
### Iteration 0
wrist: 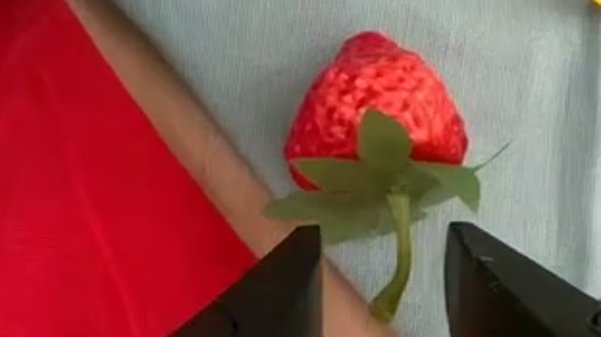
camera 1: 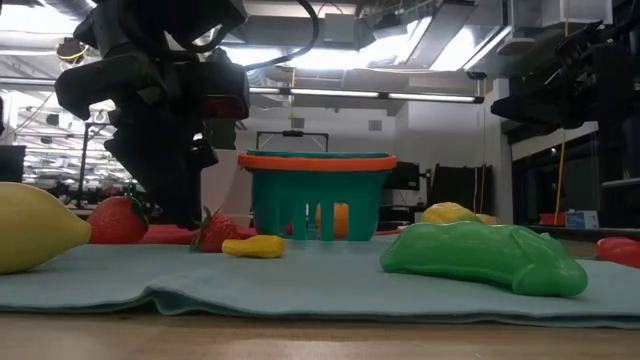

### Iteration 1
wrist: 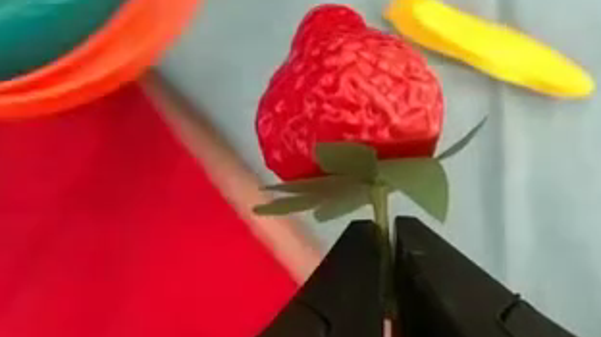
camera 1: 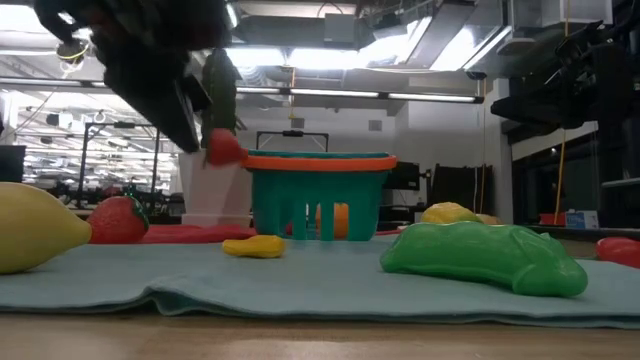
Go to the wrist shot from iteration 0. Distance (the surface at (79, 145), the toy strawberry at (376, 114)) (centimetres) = 5.8
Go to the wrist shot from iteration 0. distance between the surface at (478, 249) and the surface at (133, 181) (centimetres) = 6.5
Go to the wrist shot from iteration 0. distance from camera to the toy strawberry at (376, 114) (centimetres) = 9.5
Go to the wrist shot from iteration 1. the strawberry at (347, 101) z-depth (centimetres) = 10.5
